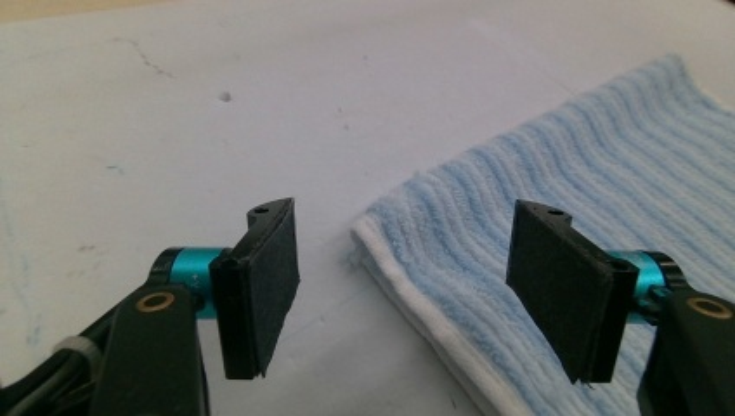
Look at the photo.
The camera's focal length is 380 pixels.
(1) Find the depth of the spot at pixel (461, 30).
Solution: The camera is 261 mm from the spot at pixel (461, 30).
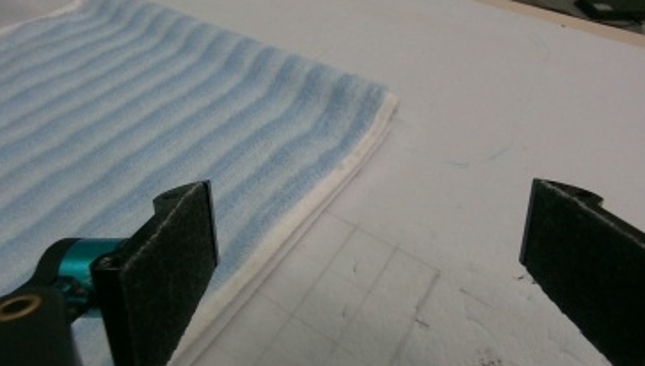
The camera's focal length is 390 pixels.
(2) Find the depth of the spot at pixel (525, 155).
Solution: The camera is 203 mm from the spot at pixel (525, 155).
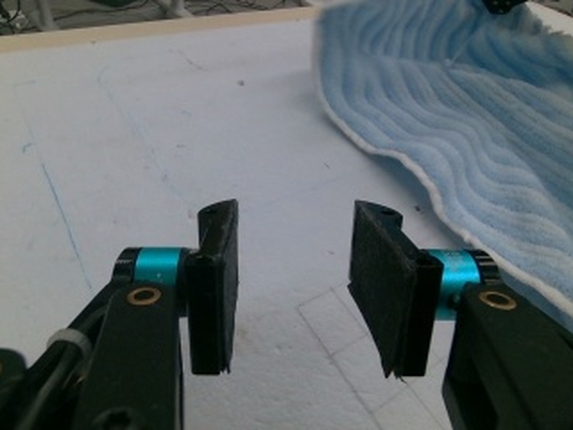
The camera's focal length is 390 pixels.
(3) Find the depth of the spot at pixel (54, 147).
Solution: The camera is 206 mm from the spot at pixel (54, 147).
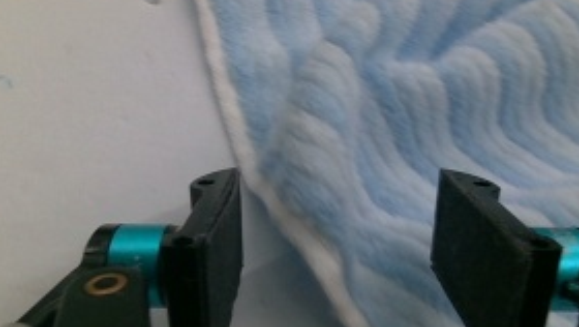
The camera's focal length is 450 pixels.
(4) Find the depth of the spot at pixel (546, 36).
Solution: The camera is 153 mm from the spot at pixel (546, 36).
